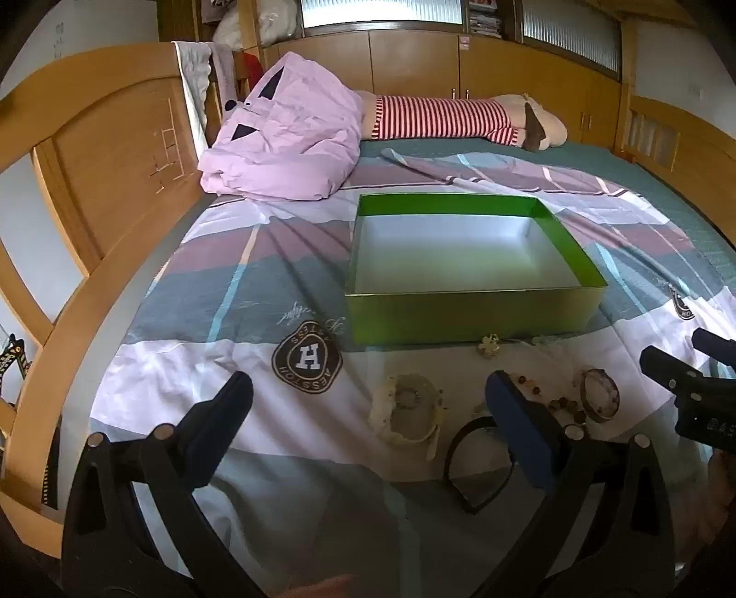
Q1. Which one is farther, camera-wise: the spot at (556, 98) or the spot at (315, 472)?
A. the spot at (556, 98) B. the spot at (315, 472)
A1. A

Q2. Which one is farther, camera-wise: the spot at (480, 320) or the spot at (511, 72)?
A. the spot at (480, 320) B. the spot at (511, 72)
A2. B

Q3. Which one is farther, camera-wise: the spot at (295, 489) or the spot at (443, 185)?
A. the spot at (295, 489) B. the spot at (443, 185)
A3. B

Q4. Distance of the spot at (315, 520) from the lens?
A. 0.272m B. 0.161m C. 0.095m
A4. B

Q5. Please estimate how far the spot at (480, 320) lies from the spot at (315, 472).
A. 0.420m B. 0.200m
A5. B

